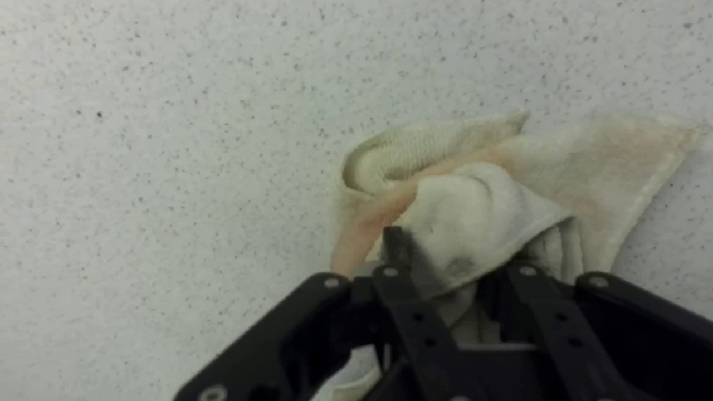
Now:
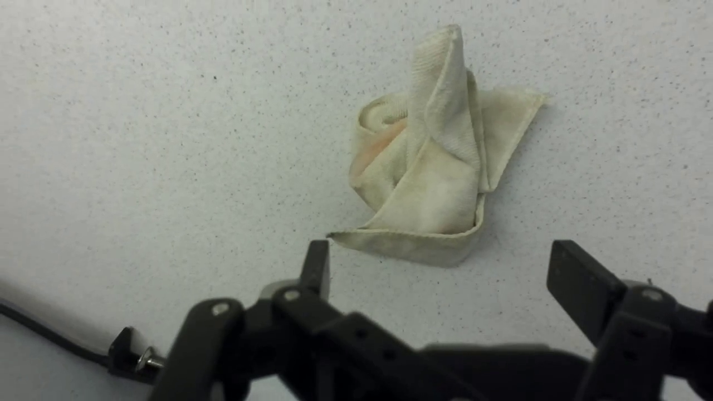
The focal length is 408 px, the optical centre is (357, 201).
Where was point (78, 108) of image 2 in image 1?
out of view
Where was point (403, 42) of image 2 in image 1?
[418, 40]
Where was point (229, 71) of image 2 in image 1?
[122, 103]
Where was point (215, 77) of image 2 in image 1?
[99, 113]
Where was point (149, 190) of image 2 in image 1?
[15, 294]
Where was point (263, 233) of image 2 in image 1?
[199, 357]
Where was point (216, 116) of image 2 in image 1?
[109, 176]
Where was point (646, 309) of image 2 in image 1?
on the gripper
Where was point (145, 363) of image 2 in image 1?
out of view
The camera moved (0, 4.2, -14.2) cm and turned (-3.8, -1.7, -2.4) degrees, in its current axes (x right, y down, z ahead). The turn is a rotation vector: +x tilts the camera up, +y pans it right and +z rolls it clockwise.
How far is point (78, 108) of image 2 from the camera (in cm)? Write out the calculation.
In image 1: out of view, so can't triangulate
Depth ≈ 38.7 cm
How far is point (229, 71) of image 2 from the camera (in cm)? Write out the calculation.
In image 1: (122, 103)
Lens distortion: small
With the camera's turn undone = (122, 103) rotated by (3.8, 1.7, 2.4) degrees = (138, 66)
Shift in x = 138 - 229 = -91 px
Pixels from centre = 138 - 357 = -219 px
Depth = (focal length · move right - pixels from centre · move ahead) / shift = (408 · 0 - (-219) · (-14.2)) / (-91) = (0 - 3109.8) / (-91) = -3109.8 / (-91) = 34.2 cm
